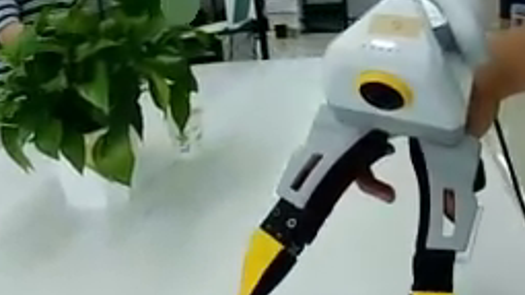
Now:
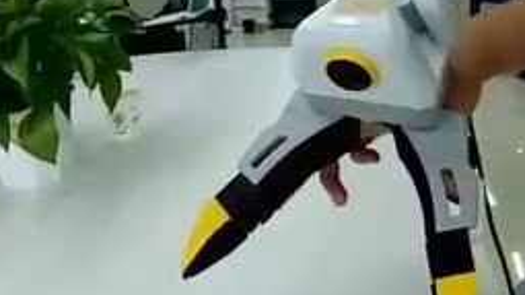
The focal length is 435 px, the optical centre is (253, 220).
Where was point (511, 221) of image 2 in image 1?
out of view
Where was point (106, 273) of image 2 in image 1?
out of view
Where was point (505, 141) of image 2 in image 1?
out of view
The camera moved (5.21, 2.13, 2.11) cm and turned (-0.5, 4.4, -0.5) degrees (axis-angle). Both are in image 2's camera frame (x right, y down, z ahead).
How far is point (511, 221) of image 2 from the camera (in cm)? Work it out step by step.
Match in image 1: out of view, so can't triangulate
Depth ≈ 183.9 cm
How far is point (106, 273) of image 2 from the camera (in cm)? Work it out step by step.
Match in image 1: out of view, so can't triangulate
Depth ≈ 41.7 cm
